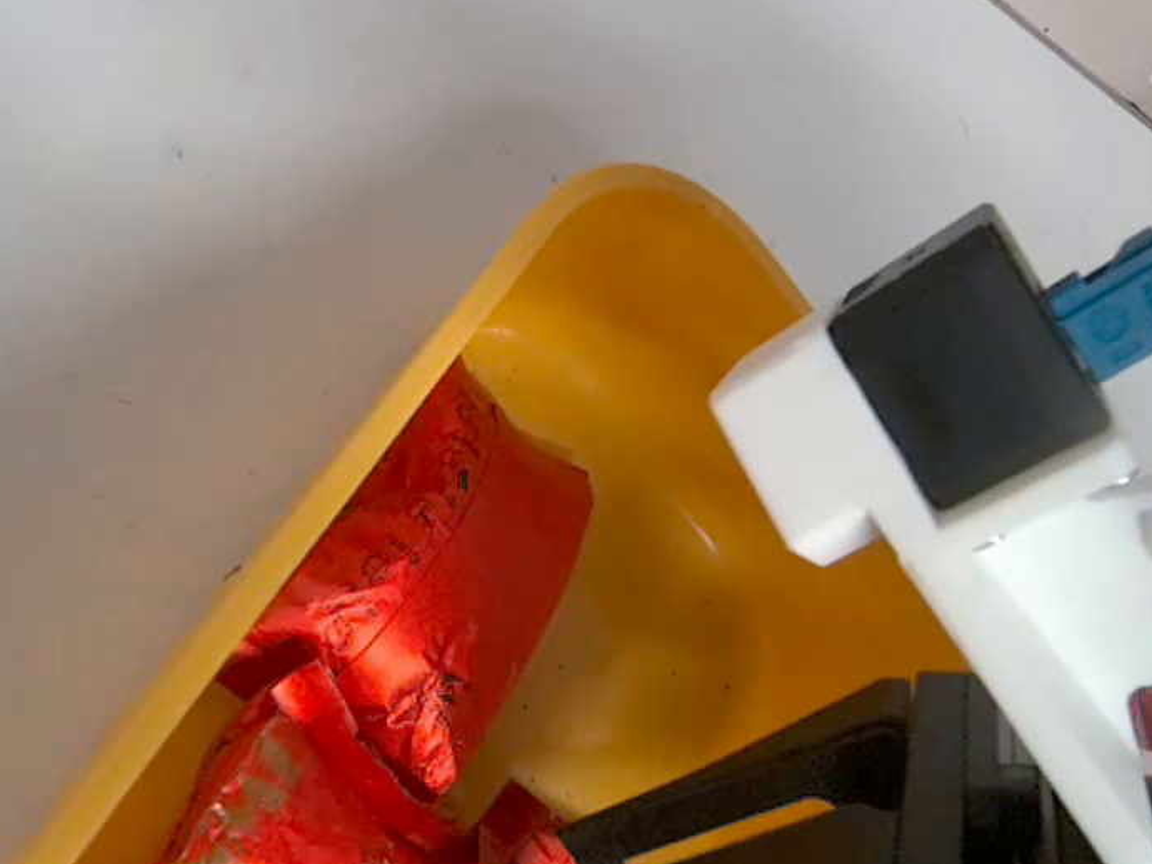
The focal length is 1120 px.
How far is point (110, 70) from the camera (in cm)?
25.1
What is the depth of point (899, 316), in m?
0.154
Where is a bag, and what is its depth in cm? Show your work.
Position in the image: (417, 602)
Edges: (351, 707), (519, 434)
Size in the image = √((519 - 351)² + (707 - 434)²) = 321 px
Real size ≈ 7.1 cm
Depth = focal length × real size / size in the image = 1120 × 7.1 / 321 = 24.8 cm
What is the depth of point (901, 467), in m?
0.156
